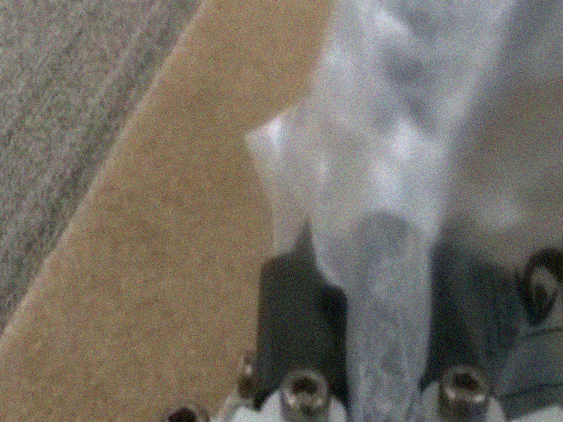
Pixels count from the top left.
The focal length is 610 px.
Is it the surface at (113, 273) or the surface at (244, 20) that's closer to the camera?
surface at (113, 273)

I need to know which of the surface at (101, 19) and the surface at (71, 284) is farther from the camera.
surface at (101, 19)

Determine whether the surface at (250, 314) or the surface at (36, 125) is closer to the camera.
surface at (250, 314)

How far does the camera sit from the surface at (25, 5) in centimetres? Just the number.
53.9

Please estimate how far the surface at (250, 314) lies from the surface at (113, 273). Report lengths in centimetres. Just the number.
10.1

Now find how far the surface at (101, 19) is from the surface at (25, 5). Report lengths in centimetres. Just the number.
6.8

